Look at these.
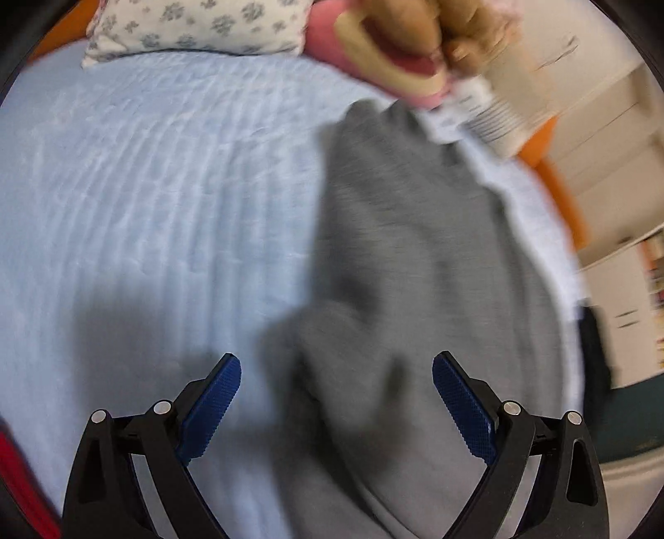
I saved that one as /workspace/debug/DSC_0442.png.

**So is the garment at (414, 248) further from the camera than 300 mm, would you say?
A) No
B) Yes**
A)

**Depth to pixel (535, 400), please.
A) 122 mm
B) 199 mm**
B)

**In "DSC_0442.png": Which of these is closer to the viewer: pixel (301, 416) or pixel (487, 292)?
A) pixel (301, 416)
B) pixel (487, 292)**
A)

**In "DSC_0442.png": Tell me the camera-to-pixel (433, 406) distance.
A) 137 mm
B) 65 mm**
A)

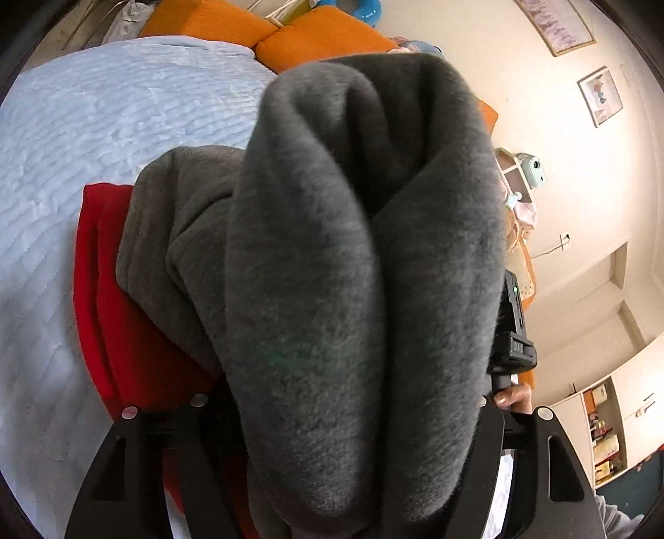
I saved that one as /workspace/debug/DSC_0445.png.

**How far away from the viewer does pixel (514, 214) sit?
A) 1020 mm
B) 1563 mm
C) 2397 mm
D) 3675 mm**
A)

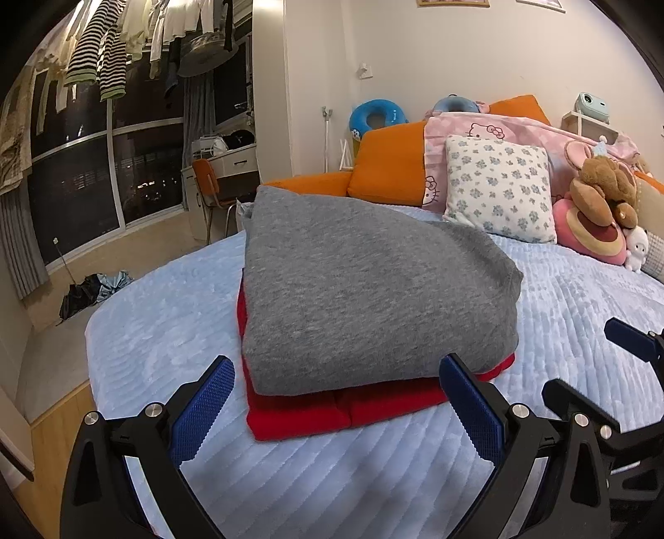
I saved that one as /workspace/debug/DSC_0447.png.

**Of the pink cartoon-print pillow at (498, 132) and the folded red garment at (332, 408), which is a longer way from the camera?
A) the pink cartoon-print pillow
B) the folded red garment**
A)

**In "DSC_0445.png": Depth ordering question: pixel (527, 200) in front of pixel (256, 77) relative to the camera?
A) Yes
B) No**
B)

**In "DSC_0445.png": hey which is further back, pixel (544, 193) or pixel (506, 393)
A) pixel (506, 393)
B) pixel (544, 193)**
B)

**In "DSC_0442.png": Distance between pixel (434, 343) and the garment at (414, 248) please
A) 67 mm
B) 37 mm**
A)

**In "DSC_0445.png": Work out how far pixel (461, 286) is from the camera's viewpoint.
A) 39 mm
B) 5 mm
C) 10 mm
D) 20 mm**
A)

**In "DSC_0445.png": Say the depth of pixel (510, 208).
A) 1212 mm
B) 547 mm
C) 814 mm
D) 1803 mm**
C)

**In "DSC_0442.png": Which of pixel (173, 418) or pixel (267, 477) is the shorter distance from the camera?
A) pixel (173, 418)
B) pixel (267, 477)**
A)

